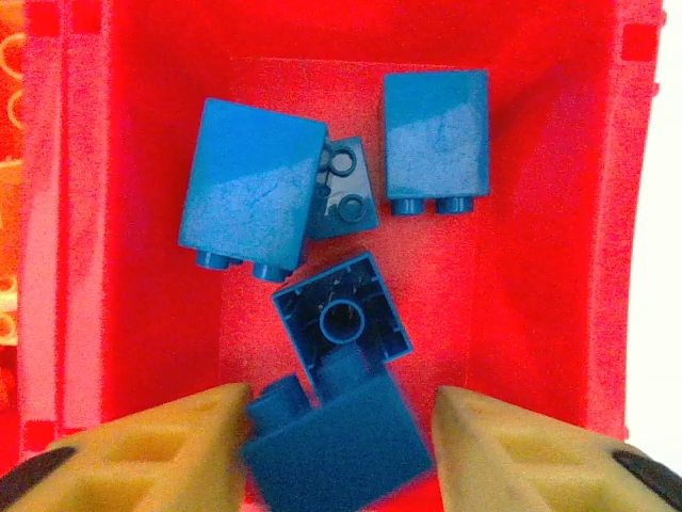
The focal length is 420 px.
Which is at less depth: the blurred blue lego at (336, 449) or the spot at pixel (190, 370)? The blurred blue lego at (336, 449)
